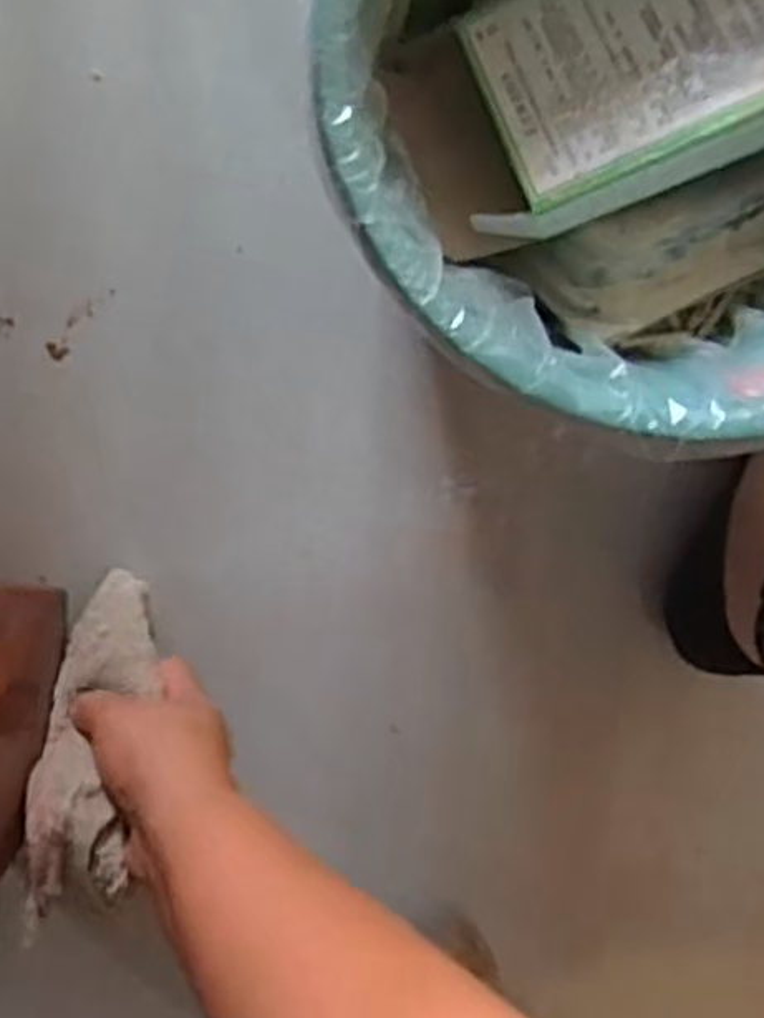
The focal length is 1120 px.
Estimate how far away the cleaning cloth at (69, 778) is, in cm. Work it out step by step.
Edge pixels: (114, 569), (73, 893)
Actual span ~ 15.2 cm
Apparent span = sqrt((114 - 73)**2 + (893 - 569)**2) = 327 px
Depth = focal length * actual span / apparent span = 1120 * 15.2 / 327 = 52.1 cm
